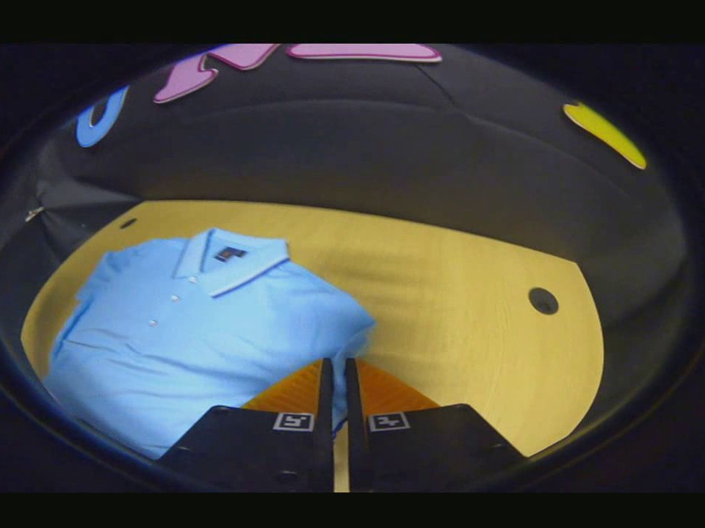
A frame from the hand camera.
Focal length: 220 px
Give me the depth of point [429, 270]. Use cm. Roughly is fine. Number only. 29
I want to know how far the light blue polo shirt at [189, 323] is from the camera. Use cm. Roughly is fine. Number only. 19
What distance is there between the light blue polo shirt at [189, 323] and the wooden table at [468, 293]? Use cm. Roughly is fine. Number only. 36
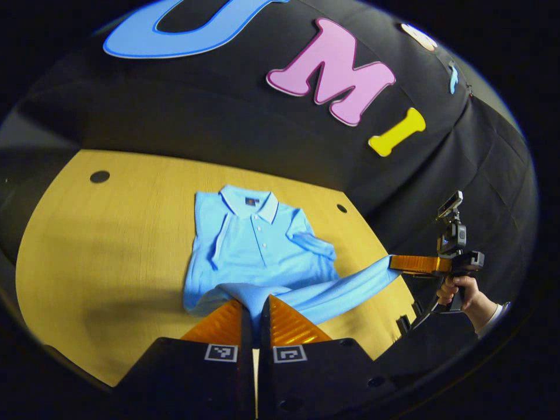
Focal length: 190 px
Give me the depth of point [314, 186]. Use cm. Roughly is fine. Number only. 80
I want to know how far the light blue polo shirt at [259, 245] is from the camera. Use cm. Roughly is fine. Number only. 40
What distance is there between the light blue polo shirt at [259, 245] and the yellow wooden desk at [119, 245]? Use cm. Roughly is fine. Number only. 29
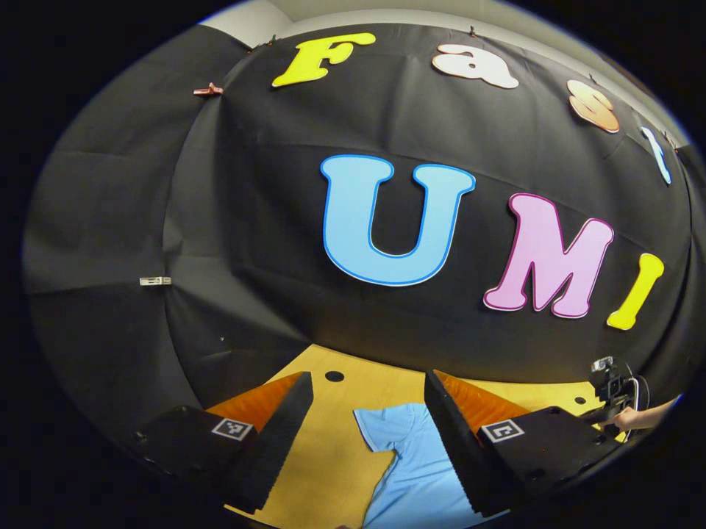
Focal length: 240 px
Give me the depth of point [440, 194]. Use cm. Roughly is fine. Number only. 44
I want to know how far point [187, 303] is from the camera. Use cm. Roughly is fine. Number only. 59
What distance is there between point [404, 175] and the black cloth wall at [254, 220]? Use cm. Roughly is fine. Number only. 40
